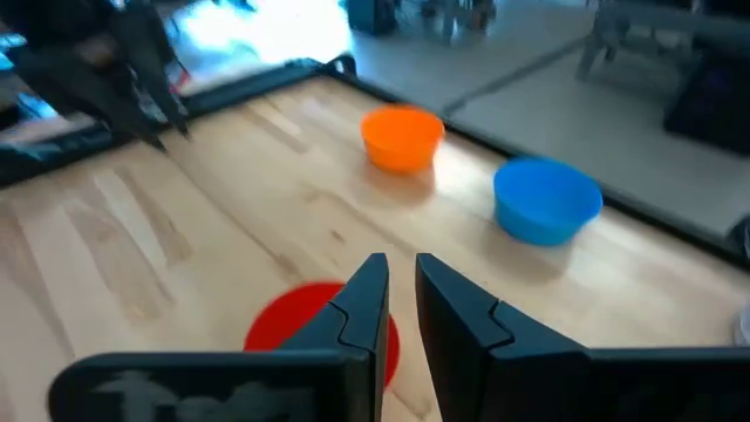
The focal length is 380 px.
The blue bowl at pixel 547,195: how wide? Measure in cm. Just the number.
11.4
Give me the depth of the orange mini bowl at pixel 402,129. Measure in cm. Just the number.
58.5
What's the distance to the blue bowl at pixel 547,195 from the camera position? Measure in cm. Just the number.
47.7
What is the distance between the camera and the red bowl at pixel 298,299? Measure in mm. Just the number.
322
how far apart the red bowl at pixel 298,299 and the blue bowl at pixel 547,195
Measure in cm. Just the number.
33.4
